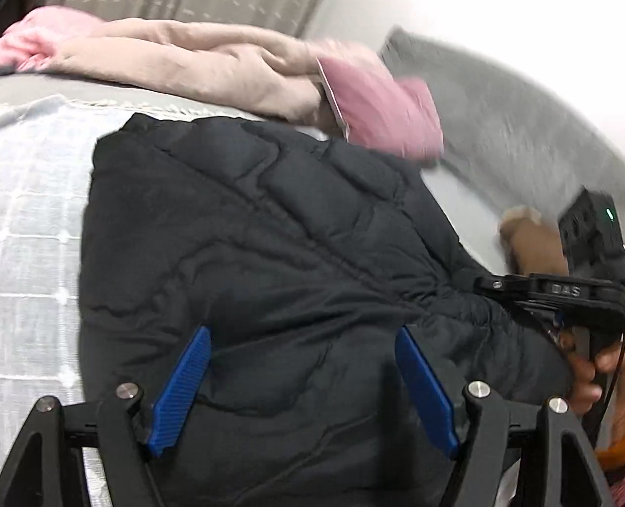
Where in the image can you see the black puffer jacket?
[274,286]

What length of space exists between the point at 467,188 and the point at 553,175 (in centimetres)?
45.7

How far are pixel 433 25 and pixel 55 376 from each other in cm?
221.5

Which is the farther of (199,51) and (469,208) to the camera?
(469,208)

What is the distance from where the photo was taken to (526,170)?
113.0cm

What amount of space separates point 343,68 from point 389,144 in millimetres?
290

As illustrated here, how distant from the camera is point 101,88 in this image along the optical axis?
503 mm

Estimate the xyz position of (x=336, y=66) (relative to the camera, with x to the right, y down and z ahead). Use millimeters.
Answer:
(78, -588, 831)

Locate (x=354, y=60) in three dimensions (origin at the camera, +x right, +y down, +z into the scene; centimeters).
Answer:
(16.5, -74.0, 99.7)

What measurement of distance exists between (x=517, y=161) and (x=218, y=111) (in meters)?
1.295

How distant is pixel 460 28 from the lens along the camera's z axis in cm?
131.0

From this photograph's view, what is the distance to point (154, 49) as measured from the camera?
0.590 m

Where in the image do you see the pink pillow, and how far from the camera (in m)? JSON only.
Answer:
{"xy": [383, 112], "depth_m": 0.897}

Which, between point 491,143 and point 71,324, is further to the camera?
point 491,143

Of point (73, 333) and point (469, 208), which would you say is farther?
point (469, 208)

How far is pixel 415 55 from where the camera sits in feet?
5.009

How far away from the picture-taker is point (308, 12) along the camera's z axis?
6.680 ft

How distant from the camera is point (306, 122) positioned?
844 millimetres

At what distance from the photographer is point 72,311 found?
5.76 inches
